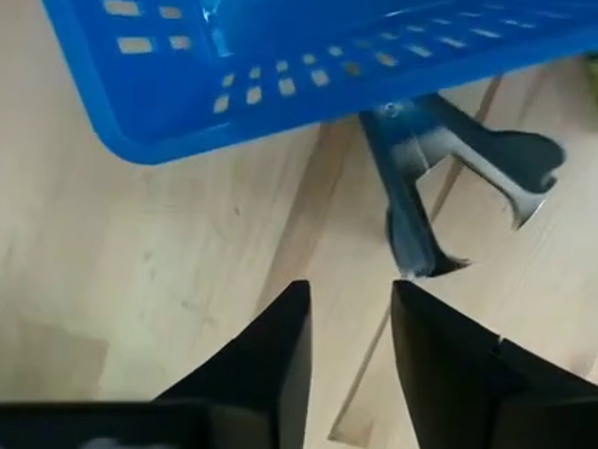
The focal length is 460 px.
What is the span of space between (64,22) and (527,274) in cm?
15.4

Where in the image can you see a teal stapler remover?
[442,166]

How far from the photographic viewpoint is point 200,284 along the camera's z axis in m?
0.155

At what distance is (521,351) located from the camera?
73 mm

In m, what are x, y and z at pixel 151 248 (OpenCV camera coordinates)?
(-0.047, 0.008, 0.150)

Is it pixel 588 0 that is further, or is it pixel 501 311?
pixel 501 311

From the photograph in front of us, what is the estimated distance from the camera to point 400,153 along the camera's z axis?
12.7 cm

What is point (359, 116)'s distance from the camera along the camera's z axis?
0.139m

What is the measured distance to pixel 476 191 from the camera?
14.9 cm

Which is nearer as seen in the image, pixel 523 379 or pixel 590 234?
pixel 523 379

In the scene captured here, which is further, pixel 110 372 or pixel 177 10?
pixel 110 372

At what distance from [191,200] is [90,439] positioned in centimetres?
11.4

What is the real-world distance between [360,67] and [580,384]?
0.068m

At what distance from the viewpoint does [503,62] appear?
7.8cm

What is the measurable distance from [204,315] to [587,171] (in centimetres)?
13.6

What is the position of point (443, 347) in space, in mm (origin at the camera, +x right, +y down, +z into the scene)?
(25, 21, 78)

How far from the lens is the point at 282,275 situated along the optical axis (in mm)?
156

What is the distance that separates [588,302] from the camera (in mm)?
166
